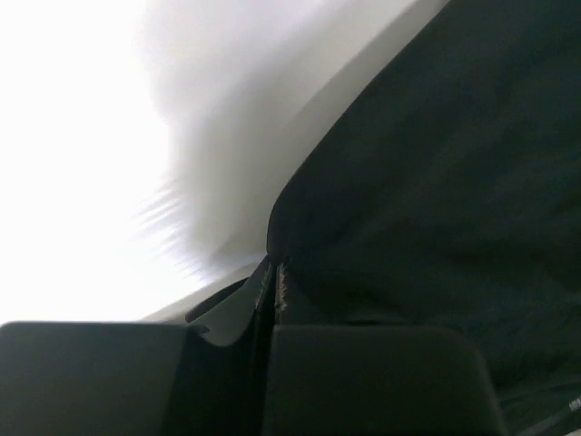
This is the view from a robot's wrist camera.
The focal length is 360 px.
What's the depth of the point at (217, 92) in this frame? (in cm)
Approx. 14.0cm.
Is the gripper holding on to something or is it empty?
The gripper appears to be pinching the edge of a dark cloth.
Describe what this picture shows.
A gripper with two dark fingers is at the bottom of the view, with its tips at the edge of a large piece of dark cloth. The cloth covers much of the right side, and a bright, pale surface with soft shadows and reflections fills the left.
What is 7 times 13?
91
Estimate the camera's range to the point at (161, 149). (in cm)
Approx. 14.4cm.
